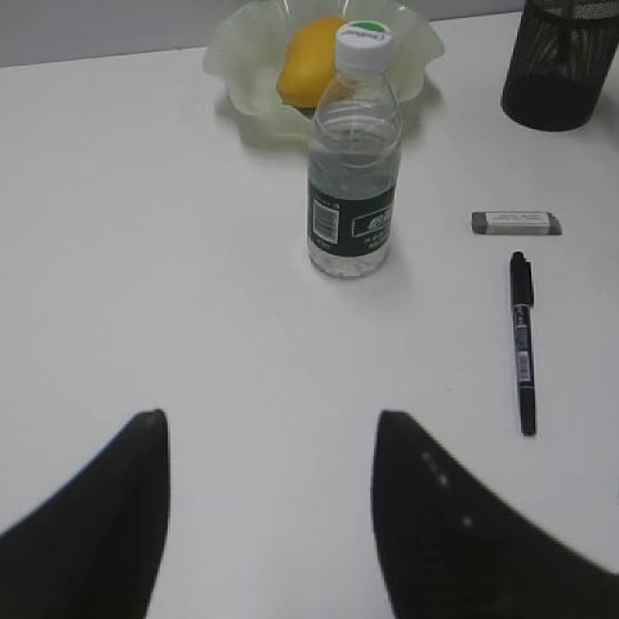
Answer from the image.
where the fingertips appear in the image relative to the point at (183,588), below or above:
Above
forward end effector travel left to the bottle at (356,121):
276mm
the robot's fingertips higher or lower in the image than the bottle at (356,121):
Lower
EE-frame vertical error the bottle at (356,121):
Up 34mm
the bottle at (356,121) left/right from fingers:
Right 53mm
